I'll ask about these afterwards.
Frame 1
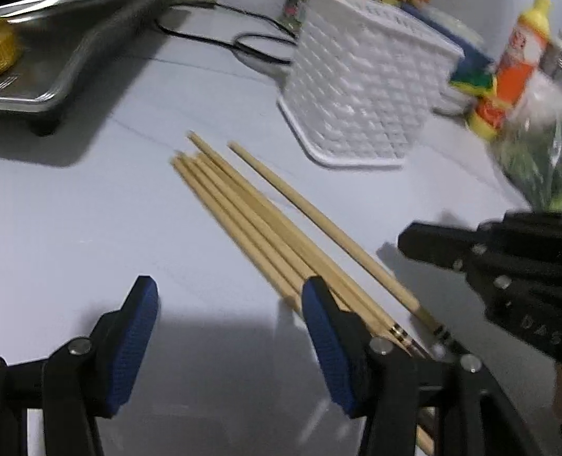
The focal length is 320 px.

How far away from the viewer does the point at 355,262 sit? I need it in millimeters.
190 millimetres

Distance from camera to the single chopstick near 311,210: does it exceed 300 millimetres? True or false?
false

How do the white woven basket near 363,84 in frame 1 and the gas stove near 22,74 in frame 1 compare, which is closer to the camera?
the gas stove

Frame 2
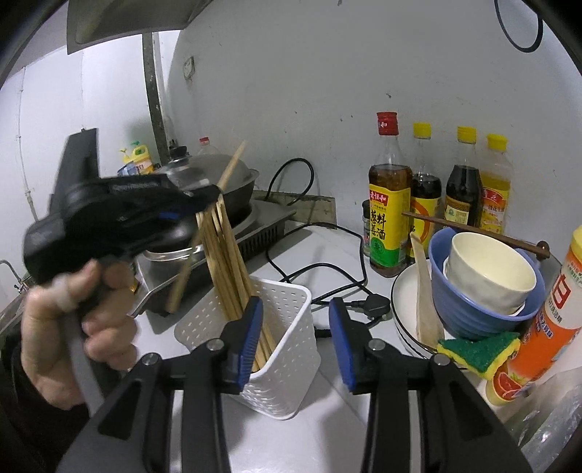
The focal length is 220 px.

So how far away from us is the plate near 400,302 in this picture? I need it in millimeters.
255 millimetres

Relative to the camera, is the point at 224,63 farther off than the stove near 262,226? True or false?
true

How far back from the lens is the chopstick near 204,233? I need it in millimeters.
221 millimetres

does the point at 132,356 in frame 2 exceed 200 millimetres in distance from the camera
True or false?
false

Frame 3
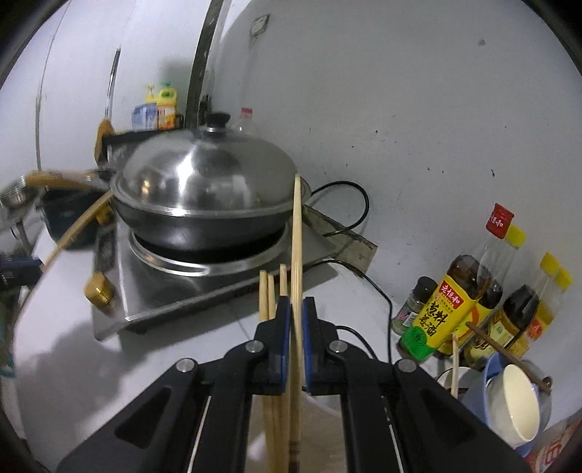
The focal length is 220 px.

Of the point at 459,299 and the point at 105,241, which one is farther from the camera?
the point at 105,241

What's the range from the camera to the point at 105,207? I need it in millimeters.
312 millimetres

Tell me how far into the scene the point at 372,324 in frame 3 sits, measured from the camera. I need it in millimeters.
348 millimetres

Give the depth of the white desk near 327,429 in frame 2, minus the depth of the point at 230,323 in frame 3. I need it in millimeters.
-136 millimetres

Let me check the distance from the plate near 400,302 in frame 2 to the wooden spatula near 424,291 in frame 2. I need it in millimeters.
34 millimetres

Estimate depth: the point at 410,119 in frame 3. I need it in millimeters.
312 millimetres

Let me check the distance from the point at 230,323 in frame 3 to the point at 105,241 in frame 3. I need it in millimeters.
260 millimetres

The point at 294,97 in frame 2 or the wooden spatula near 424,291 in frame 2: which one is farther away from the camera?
the point at 294,97 in frame 2

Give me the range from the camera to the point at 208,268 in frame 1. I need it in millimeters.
161 millimetres

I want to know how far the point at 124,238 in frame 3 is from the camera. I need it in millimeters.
288 millimetres

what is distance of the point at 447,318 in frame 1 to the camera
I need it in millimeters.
182 millimetres

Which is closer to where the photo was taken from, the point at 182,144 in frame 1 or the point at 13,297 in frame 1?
the point at 13,297 in frame 1

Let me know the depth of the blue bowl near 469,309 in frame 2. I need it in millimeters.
146 millimetres

